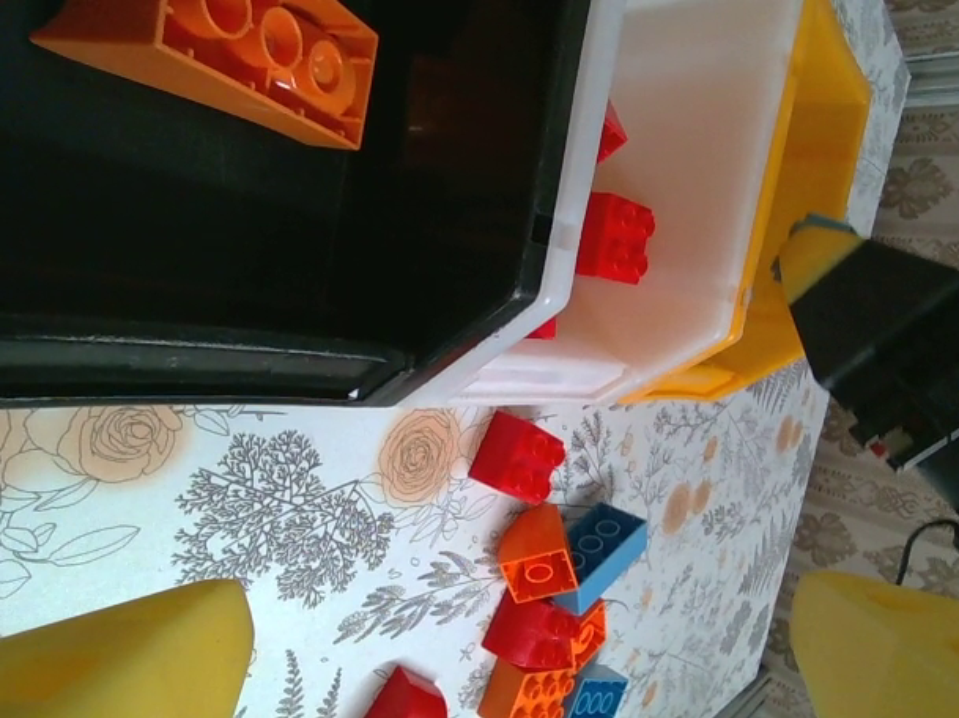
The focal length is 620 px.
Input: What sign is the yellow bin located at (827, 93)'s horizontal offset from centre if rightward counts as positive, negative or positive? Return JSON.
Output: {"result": "positive"}
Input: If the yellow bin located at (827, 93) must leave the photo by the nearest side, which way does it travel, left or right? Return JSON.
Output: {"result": "right"}
